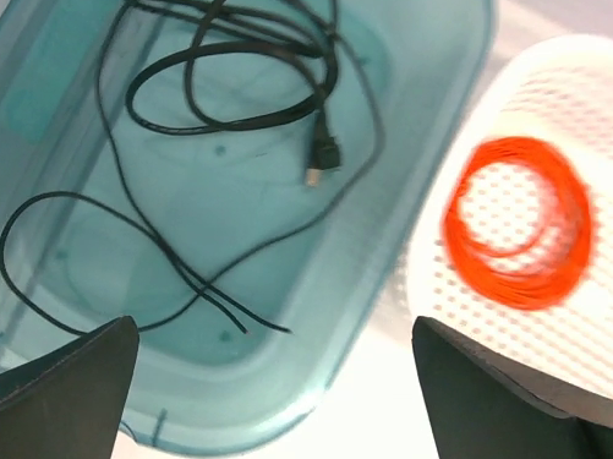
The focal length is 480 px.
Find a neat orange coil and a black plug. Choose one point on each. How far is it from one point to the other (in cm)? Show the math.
Neat orange coil: at (535, 287), depth ≈ 36.8 cm
Black plug: at (326, 149), depth ≈ 34.1 cm
Offset across the image ≈ 19.2 cm
Depth offset = 36.8 - 34.1 = 2.7 cm
Straight-line distance = sqrt(offset across the image^2 + depth offset^2) = sqrt(19.2^2 + 2.7^2) = 19.4 cm
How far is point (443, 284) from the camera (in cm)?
36.4
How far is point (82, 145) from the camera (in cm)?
32.8
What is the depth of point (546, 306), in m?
0.369
